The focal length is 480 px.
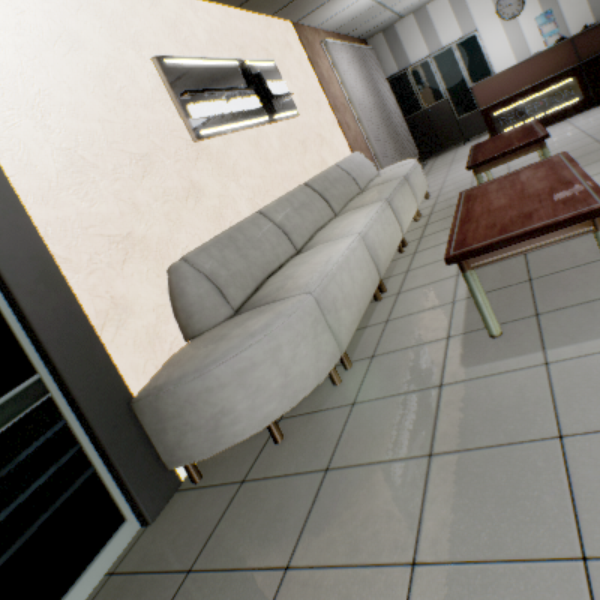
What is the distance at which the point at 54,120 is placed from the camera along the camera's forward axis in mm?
2738

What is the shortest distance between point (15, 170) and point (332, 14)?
22.3 ft

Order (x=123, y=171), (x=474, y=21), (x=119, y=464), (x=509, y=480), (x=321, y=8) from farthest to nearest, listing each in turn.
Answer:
(x=474, y=21)
(x=321, y=8)
(x=123, y=171)
(x=119, y=464)
(x=509, y=480)

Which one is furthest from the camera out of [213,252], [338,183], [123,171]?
[338,183]

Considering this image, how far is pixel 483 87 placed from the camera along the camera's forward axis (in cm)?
793

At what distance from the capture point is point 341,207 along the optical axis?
544cm

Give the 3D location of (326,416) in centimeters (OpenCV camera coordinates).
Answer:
(14, 63, 277)

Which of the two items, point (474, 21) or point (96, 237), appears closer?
point (96, 237)

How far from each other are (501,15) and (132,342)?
1115 cm

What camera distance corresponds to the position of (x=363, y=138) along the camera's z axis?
27.1ft

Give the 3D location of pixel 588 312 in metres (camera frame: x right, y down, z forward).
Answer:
(1.45, 0.05, 2.48)

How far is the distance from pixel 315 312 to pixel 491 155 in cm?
307

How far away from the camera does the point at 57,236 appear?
2.57 metres

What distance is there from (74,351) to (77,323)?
0.49ft

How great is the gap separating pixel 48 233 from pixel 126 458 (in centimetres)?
126

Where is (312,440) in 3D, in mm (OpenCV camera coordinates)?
(61, 711, 2618)

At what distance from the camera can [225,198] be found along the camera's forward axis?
4.05m

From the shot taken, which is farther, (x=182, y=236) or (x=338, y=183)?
(x=338, y=183)

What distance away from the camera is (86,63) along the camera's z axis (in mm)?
3071

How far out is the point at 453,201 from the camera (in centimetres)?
614

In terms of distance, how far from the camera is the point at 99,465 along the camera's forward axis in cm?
253

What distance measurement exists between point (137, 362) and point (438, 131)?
10249 millimetres

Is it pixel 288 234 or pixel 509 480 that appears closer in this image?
pixel 509 480
